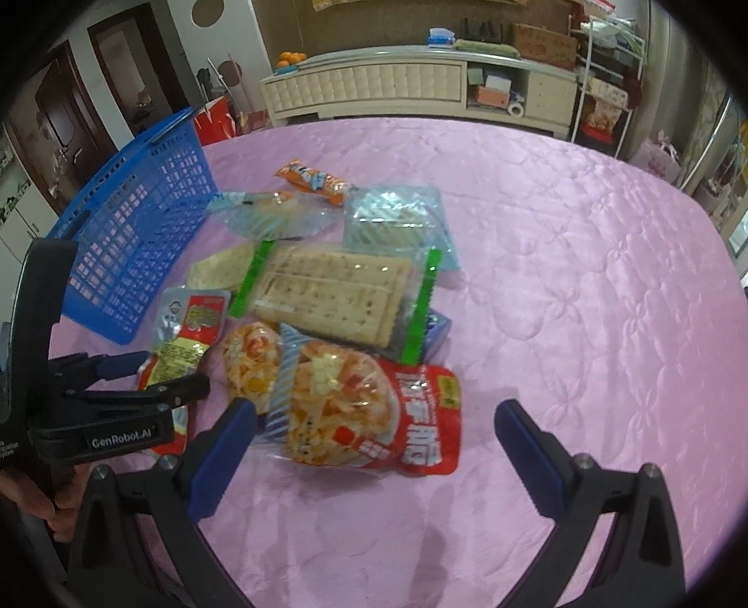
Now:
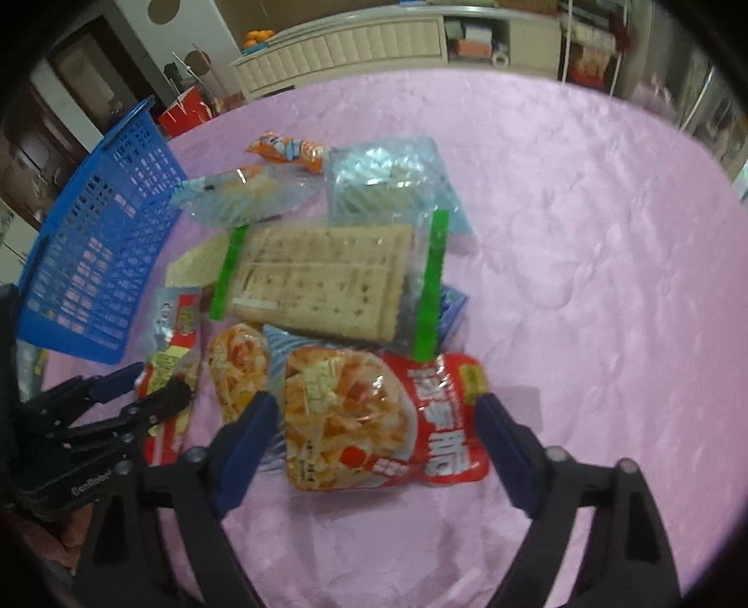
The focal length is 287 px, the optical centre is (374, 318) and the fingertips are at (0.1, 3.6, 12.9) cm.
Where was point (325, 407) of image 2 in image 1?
[327, 390]
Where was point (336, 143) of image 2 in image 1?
[356, 181]
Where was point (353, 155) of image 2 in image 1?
[370, 195]
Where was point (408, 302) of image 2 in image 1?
[402, 319]
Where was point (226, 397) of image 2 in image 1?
[236, 381]
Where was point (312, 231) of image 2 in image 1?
[330, 254]
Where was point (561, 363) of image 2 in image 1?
[526, 383]
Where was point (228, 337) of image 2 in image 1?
[246, 332]
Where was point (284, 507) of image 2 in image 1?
[276, 481]
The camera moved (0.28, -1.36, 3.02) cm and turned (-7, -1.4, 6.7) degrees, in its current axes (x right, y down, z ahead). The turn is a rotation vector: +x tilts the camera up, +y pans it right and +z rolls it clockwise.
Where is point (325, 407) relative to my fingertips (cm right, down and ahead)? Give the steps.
Match in image 1: (327, 390)
Lens distortion: small
Corrected for the turn = (327, 390) rotated by (7, 1.4, -6.7) degrees = (342, 358)
Parallax in y = 358 - 407 = -49 px
Pixels from centre = 358 - 318 = 40 px
Depth = (focal length · move down - pixels from centre · move ahead) / parallax = (287 · (-1.36) - 40 · 3.02) / (-49) = (-390.32 - 120.8) / (-49) = -511.12 / (-49) = 10.4 cm
Right of the camera ≈ -1.8 cm
Down from the camera ≈ 3.4 cm
Offset = (right, down, depth) - fingertips = (-1.8, 3.4, 10.4) - (0.1, 3.6, 12.9) = (-1.9, -0.2, -2.5) cm
Is that point where the fingertips would close? yes
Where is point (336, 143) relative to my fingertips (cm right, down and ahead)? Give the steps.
Match in image 1: (356, 181)
Lens distortion: too large to triangulate
Depth by eye ≈ 22.4 cm
Right of the camera ≈ -3.4 cm
Down from the camera ≈ -15.8 cm
Offset = (right, down, depth) - fingertips = (-3.4, -15.8, 22.4) - (0.1, 3.6, 12.9) = (-3.5, -19.4, 9.5) cm
Is that point where the fingertips would close? no
